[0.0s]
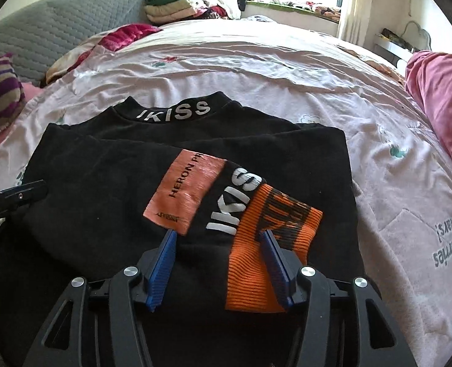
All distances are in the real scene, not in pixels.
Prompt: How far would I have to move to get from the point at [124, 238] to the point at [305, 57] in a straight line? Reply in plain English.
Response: Straight-line distance, the point at [124, 238] to the point at [305, 57]: 0.519 metres.

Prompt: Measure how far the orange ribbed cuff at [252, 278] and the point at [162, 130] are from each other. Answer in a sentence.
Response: As the crow flies, the orange ribbed cuff at [252, 278] to the point at [162, 130] is 0.170 metres.

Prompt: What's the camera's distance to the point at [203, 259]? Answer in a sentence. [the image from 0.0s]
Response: Along the camera's viewing axis, the point at [203, 259] is 0.099 metres out.

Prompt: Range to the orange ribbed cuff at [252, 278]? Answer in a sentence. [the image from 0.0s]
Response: The orange ribbed cuff at [252, 278] appears at a camera distance of 0.092 metres.

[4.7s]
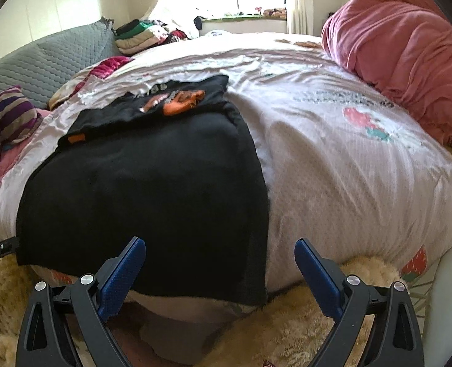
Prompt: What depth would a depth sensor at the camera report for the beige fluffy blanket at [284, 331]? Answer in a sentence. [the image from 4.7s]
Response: The beige fluffy blanket at [284, 331] appears at a camera distance of 0.119 metres.

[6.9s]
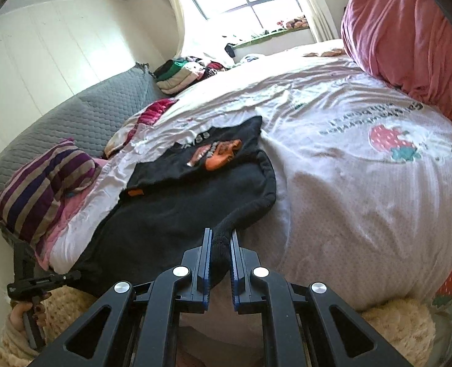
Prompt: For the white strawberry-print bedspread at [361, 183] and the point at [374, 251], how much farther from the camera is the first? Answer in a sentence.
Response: The white strawberry-print bedspread at [361, 183] sits deeper in the scene than the point at [374, 251], by 0.048 metres.

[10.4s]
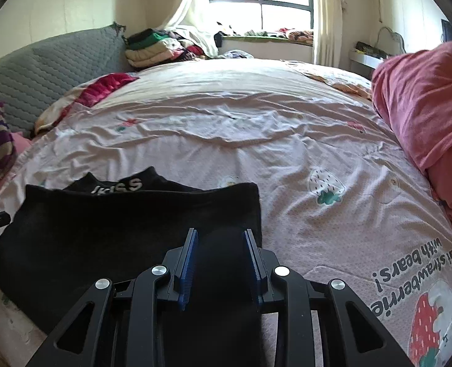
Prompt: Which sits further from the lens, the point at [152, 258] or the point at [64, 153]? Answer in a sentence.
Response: Given the point at [64, 153] and the point at [152, 258], the farther one from the lens is the point at [64, 153].

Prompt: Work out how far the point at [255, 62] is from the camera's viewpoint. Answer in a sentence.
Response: The estimated depth of the point at [255, 62] from the camera is 1.097 metres.

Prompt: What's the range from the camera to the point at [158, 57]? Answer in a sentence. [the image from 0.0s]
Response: Measured from the camera, the point at [158, 57] is 0.389 metres away.

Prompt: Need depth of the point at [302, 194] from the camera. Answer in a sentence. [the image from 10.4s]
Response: The distance from the camera to the point at [302, 194] comes out to 0.226 metres.

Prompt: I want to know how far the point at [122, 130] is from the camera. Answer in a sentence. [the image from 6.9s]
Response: The scene depth at the point at [122, 130] is 1.121 metres.

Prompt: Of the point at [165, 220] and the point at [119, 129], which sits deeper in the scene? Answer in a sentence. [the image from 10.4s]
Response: Of the two, the point at [165, 220] and the point at [119, 129], the farther is the point at [119, 129].

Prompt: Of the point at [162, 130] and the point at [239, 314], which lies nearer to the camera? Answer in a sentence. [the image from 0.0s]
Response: Of the point at [162, 130] and the point at [239, 314], the one in front from the camera's view is the point at [239, 314].

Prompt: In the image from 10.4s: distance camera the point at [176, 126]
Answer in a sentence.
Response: The point at [176, 126] appears at a camera distance of 0.399 metres.

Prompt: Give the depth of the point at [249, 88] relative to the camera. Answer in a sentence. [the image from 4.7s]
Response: Seen from the camera, the point at [249, 88] lies at a depth of 0.340 metres.

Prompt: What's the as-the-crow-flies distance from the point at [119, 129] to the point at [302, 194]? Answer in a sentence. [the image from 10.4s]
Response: Measured point to point, the point at [119, 129] and the point at [302, 194] are 0.450 metres apart.

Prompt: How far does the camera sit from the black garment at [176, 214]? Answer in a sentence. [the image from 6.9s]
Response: The black garment at [176, 214] sits 0.299 metres from the camera.

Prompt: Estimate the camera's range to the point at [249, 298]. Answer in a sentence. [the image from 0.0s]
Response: The scene depth at the point at [249, 298] is 0.085 metres.

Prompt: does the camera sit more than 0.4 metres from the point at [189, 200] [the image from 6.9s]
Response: no

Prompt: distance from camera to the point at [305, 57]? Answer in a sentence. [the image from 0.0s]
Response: The scene depth at the point at [305, 57] is 0.374 metres.

